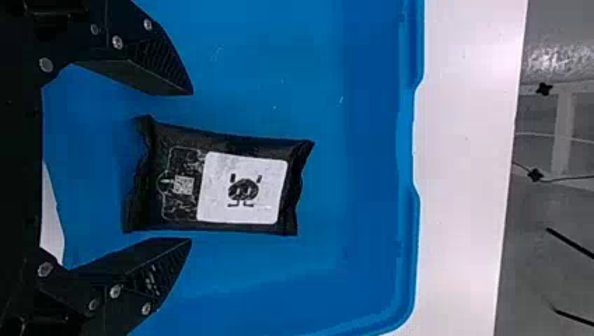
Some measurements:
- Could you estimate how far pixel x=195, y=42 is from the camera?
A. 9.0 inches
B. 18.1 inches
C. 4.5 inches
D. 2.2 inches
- A
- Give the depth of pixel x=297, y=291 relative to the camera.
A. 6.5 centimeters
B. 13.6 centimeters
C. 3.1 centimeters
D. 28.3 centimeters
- D
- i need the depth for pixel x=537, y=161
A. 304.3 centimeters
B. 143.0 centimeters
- B
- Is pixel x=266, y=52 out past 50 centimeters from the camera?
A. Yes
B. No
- B
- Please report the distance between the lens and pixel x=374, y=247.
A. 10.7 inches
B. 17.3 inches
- A
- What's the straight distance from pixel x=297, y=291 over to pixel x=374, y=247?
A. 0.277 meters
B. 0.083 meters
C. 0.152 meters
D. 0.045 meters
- B
